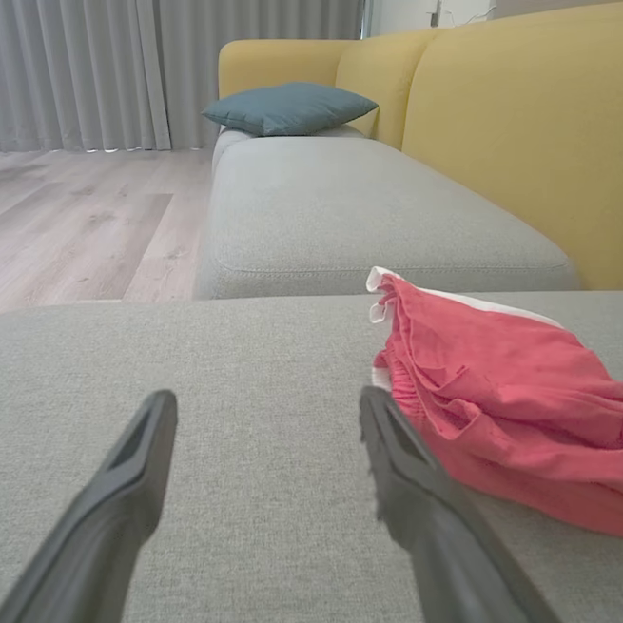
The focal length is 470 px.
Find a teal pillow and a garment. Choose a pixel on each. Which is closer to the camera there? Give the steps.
Teal pillow: at (297, 107), depth ≈ 156.2 cm
Garment: at (508, 396), depth ≈ 20.0 cm
Comparison: 20.0 < 156.2
Closer to the camera: garment
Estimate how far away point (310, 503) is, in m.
0.241
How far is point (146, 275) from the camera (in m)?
1.455
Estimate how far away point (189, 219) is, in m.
1.957
